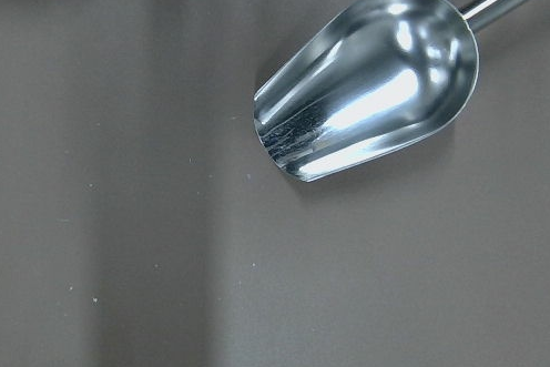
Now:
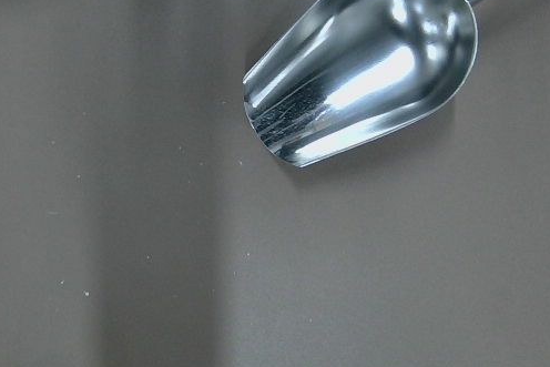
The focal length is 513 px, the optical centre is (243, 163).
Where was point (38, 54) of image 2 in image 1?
[54, 66]
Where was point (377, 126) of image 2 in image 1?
[380, 145]
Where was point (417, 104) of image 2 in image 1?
[419, 125]
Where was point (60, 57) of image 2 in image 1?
[76, 69]
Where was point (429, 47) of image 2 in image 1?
[432, 70]
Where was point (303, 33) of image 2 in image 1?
[312, 55]
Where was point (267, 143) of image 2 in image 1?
[275, 158]
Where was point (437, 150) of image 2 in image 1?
[437, 168]
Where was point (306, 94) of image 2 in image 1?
[313, 112]
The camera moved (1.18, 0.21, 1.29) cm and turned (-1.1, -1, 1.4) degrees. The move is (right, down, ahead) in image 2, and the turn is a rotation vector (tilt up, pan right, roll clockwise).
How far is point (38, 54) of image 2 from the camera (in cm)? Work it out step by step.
In image 1: (54, 66)
Lens distortion: small
Corrected for the turn = (54, 66) rotated by (1.1, 1, -1.4) degrees = (61, 61)
Shift in x = 61 - 38 = 23 px
Pixels from centre = 61 - 243 = -182 px
Depth = (focal length · move right - pixels from centre · move ahead) / shift = (513 · 1.18 - (-182) · 1.29) / 23 = (605.34 - (-234.78)) / 23 = 840.12 / 23 = 36.5 cm
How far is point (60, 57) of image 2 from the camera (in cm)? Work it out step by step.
In image 1: (76, 69)
Lens distortion: small
Corrected for the turn = (76, 69) rotated by (1.1, 1, -1.4) degrees = (83, 63)
Shift in x = 83 - 60 = 23 px
Pixels from centre = 83 - 243 = -160 px
Depth = (focal length · move right - pixels from centre · move ahead) / shift = (513 · 1.18 - (-160) · 1.29) / 23 = (605.34 - (-206.4)) / 23 = 811.74 / 23 = 35.3 cm
